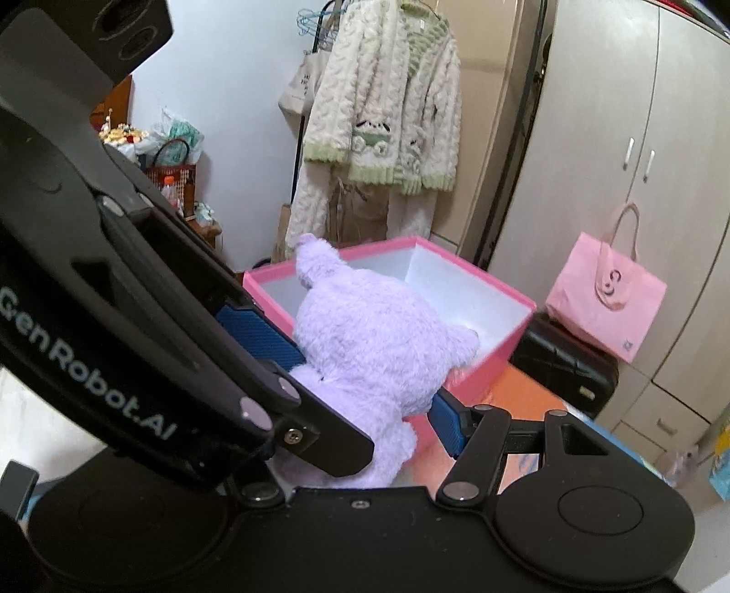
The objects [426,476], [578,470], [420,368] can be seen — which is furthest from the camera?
[426,476]

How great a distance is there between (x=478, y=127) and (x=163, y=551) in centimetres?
133.8

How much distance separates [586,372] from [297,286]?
0.806 meters

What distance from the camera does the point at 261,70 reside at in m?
1.119

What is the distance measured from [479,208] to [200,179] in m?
1.151

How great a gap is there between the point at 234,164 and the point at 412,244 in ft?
3.872

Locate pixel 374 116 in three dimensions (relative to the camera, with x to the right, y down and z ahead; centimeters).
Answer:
(4.3, -58.3, 86.9)

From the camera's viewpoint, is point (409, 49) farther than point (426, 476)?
Yes

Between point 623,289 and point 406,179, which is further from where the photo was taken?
point 406,179

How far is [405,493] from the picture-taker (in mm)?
58

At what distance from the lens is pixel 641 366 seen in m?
0.811

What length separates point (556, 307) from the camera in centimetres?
84.1

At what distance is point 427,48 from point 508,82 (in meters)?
0.333

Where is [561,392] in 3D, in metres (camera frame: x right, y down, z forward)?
(0.563, 0.214, 0.813)

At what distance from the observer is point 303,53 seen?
3.849 feet

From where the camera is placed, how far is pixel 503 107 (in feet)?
3.227

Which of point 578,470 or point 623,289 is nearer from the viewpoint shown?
point 578,470

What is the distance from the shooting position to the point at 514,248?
1021 millimetres

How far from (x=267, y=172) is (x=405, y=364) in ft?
5.095

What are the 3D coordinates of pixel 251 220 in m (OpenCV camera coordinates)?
(-0.518, -0.458, 1.529)

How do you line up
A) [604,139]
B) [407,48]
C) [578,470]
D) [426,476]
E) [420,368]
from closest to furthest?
1. [578,470]
2. [420,368]
3. [426,476]
4. [604,139]
5. [407,48]

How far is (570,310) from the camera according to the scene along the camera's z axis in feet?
2.685

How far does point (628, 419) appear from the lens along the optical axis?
874 mm
